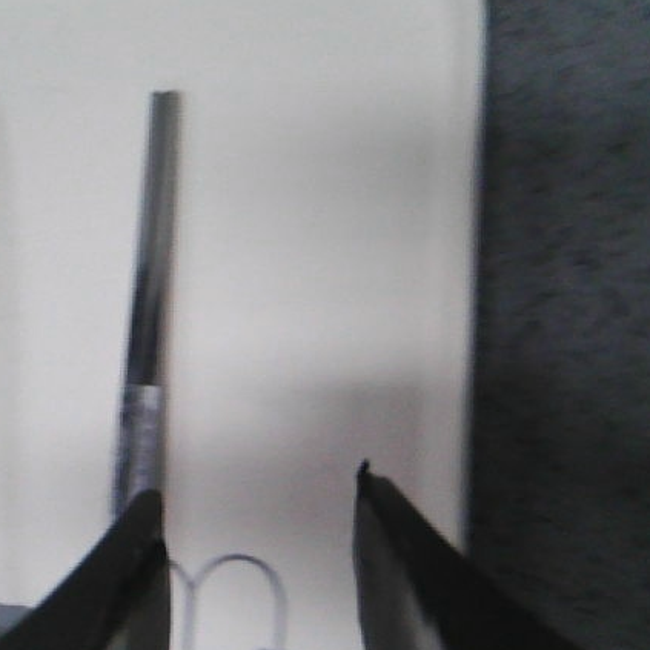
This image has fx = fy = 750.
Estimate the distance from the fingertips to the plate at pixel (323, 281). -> 84 mm
